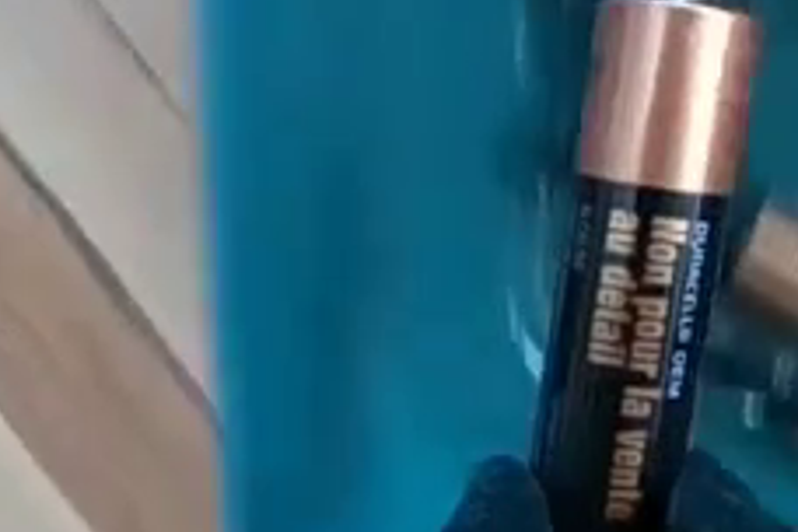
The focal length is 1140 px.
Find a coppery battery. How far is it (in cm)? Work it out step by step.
Location: (673, 47)
Opposite edges: (563, 261), (716, 285)
Span in the image = √((716 - 563)² + (285 - 261)²) = 155 px
True span ≈ 1.2 cm
Depth = focal length × true span / span in the image = 1140 × 1.2 / 155 = 8.8 cm
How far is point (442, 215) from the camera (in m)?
0.192
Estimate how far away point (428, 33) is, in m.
0.183
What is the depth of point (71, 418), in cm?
23.1
